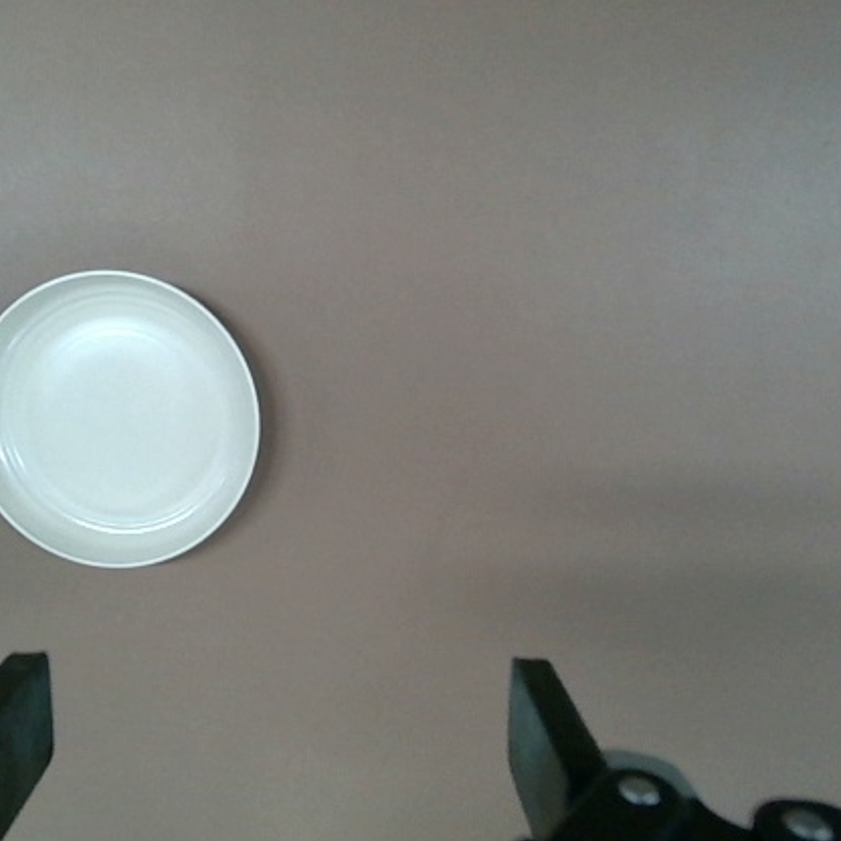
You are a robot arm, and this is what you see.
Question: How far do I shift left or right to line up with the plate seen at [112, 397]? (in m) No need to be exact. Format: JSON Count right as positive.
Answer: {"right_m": -0.14}

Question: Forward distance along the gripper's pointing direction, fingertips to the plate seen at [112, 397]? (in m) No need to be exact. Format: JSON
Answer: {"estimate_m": 0.37}

